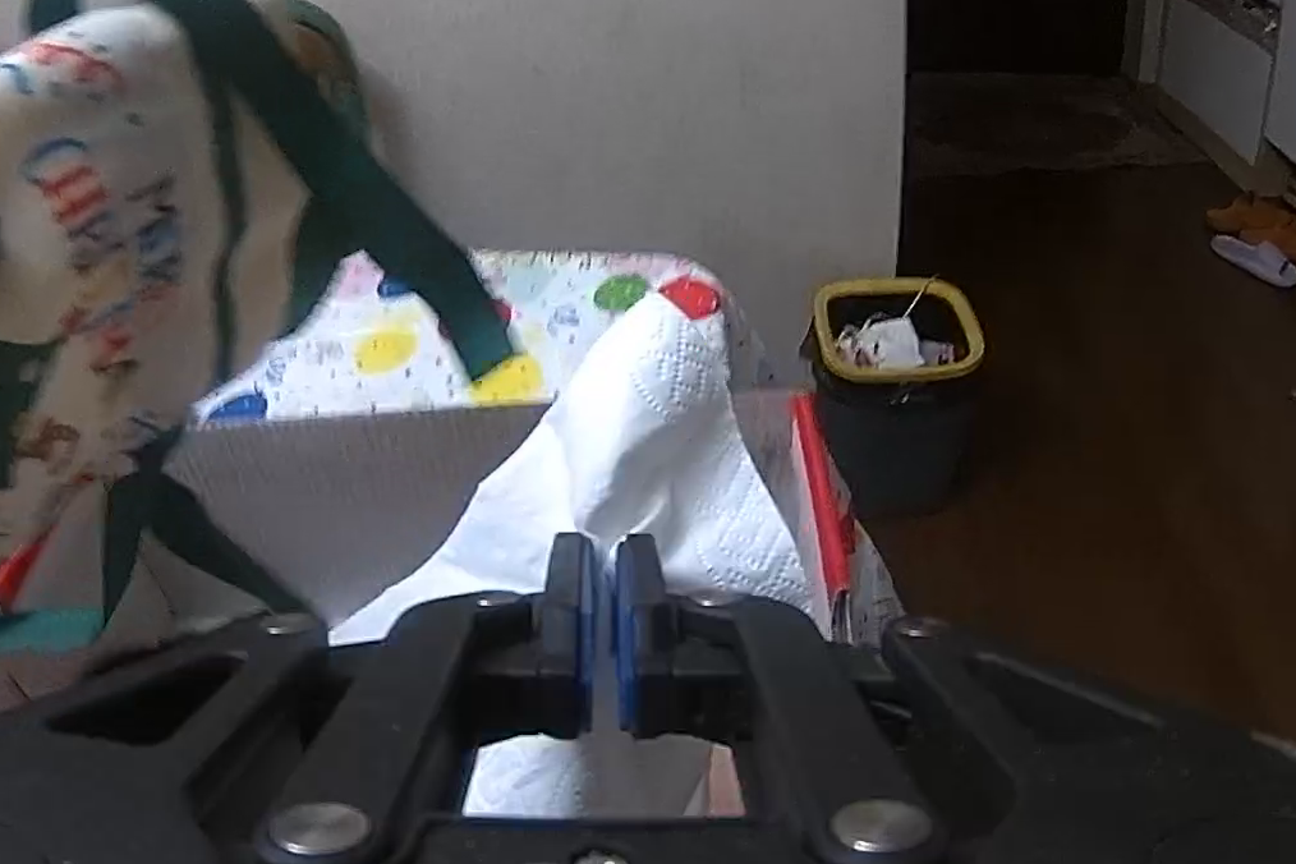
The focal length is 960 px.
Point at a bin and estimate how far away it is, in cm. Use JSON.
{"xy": [897, 432], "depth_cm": 126.1}
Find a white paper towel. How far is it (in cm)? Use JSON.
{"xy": [635, 450], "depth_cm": 15.2}
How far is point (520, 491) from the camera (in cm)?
15.3
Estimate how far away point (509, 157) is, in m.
1.323
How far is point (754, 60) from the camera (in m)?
1.225
